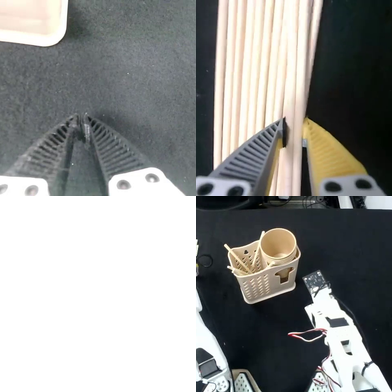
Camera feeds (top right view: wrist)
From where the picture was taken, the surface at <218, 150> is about 13 centimeters away.
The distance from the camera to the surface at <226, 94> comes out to 12 centimeters.
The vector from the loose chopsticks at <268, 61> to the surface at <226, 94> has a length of 4 centimeters.
